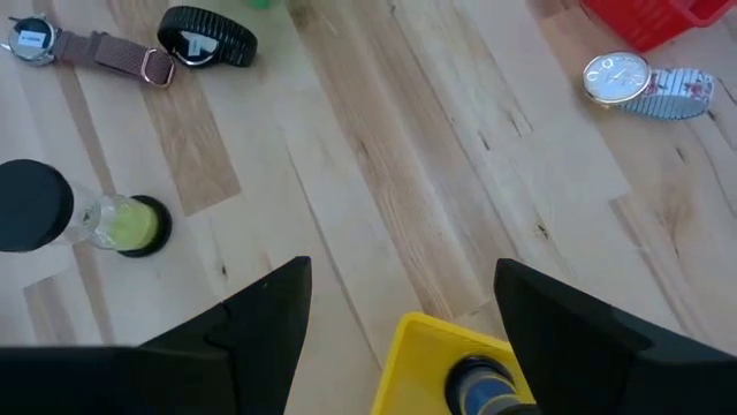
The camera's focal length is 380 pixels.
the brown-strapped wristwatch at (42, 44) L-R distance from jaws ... Left: 11 in.
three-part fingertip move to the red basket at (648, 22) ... Right: 7 in, up: 3 in, forward: 8 in.
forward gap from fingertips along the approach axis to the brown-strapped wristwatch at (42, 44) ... 9 in.
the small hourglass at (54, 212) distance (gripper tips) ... 7 in.
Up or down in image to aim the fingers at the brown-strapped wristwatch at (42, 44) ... Up.
